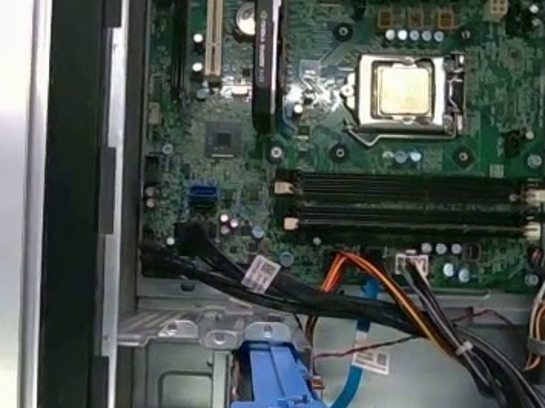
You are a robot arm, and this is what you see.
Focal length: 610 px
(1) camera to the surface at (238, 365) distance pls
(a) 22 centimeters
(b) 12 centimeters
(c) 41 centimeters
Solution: (a)
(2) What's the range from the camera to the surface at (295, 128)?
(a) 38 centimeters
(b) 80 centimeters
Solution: (a)
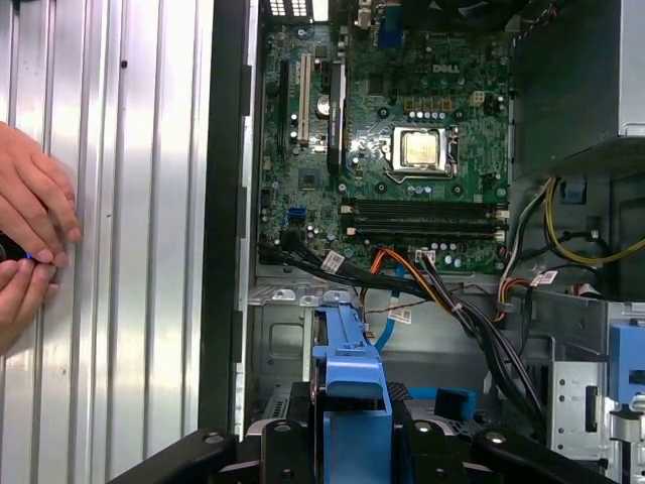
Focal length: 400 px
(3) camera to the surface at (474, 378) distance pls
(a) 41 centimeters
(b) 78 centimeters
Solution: (a)
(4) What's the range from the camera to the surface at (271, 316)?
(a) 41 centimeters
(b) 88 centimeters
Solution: (a)
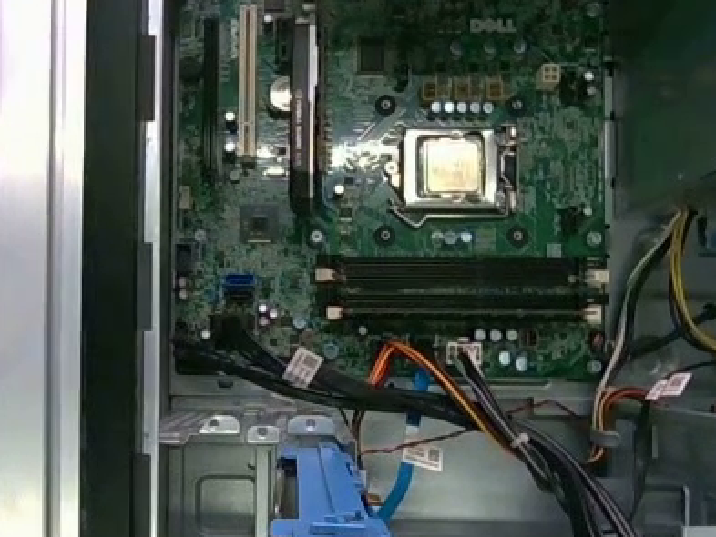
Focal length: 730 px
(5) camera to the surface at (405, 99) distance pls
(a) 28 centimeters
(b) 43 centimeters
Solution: (b)
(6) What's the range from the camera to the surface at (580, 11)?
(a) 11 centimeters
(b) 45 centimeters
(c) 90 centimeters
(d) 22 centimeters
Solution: (b)
